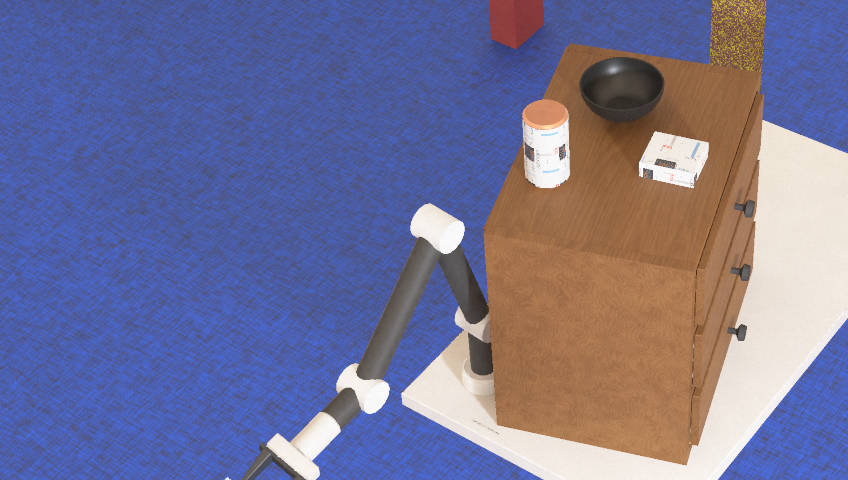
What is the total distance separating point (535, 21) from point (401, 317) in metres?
2.222

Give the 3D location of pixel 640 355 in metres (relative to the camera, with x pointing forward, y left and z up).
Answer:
(2.822, -0.319, -0.170)

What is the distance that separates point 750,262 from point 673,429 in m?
0.401

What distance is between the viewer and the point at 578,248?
8.917ft

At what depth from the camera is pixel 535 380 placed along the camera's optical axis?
2.940 m

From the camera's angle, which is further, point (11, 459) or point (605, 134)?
point (11, 459)

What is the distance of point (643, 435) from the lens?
2944 mm

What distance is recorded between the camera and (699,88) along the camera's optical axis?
9.689 ft

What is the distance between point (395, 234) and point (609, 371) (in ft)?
5.287

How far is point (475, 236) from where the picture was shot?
440.6 cm

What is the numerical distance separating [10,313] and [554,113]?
197.4cm

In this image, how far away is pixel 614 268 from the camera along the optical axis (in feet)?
8.909

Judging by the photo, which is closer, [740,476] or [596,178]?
[596,178]

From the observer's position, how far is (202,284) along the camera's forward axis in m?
4.357

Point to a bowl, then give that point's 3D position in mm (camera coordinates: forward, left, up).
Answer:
(621, 88), at (2953, -304, 233)

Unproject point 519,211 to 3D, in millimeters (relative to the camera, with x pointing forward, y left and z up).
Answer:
(2783, -139, 41)

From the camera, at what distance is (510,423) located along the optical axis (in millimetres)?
3032

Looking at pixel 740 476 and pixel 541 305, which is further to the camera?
pixel 740 476
